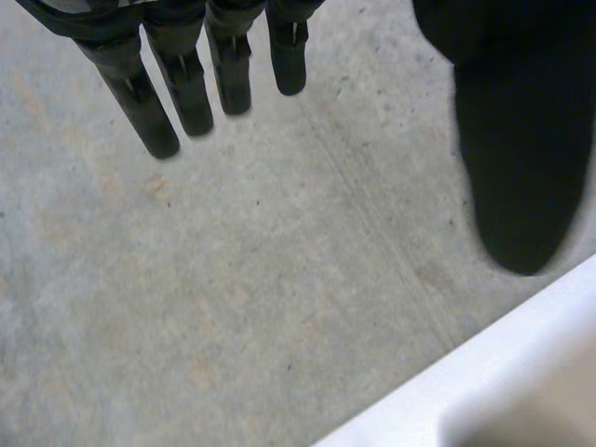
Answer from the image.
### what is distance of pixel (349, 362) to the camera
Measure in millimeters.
~496 millimeters

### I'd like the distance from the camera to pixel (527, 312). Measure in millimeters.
~495 millimeters

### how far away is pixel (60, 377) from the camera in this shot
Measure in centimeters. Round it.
~46 centimeters

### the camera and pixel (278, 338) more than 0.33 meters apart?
yes

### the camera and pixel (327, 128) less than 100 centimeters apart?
yes

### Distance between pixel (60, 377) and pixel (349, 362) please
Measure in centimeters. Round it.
~37 centimeters

